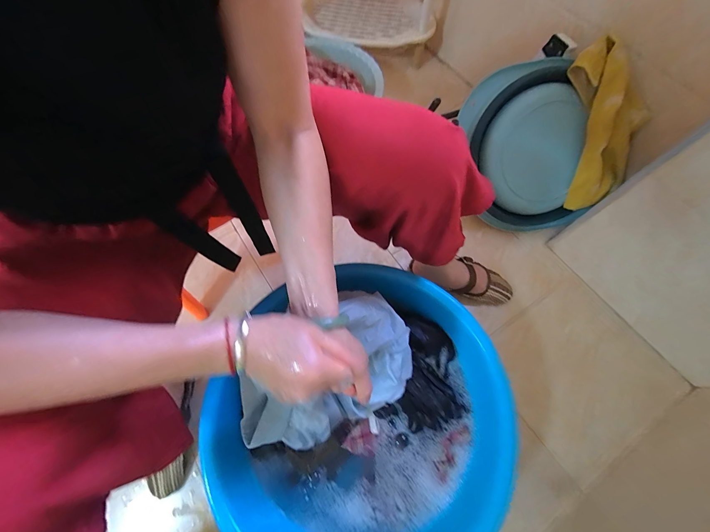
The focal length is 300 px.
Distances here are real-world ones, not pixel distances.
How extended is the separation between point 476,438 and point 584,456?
0.911 ft

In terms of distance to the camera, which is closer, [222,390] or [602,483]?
[222,390]

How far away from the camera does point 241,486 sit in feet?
1.556

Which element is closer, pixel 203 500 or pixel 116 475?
pixel 116 475

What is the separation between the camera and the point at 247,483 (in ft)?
1.600

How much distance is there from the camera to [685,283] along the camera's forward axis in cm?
58.1

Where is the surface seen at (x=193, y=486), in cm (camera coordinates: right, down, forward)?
(-31.8, 43.6, 59.0)

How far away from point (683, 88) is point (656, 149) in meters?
0.148

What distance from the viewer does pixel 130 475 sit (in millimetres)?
303

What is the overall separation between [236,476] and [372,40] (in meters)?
1.181

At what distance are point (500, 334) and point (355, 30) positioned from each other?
3.311ft

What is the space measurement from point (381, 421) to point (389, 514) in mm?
138

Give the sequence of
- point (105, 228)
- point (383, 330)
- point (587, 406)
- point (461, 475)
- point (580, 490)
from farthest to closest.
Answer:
1. point (587, 406)
2. point (580, 490)
3. point (461, 475)
4. point (383, 330)
5. point (105, 228)

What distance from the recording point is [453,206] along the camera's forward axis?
13.87 inches

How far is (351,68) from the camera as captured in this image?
85.6cm

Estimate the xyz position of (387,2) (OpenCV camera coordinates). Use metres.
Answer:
(0.105, -0.867, 0.983)

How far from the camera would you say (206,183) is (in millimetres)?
384

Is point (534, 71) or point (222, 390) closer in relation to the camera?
point (222, 390)

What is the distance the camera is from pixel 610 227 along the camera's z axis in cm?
64.4

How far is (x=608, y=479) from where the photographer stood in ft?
1.909

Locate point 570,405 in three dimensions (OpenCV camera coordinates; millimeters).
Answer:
(471, 305, 655)

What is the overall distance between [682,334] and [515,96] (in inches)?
24.34

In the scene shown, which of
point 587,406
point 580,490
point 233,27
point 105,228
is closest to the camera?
point 233,27
